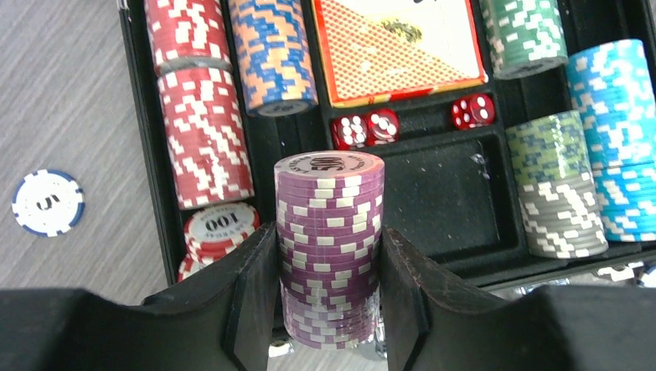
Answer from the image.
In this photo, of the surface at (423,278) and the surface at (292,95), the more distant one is the surface at (292,95).
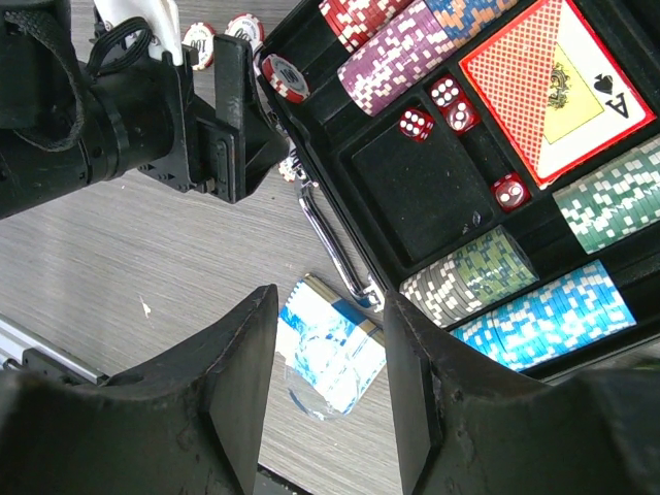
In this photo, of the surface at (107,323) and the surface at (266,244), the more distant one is the surface at (107,323).
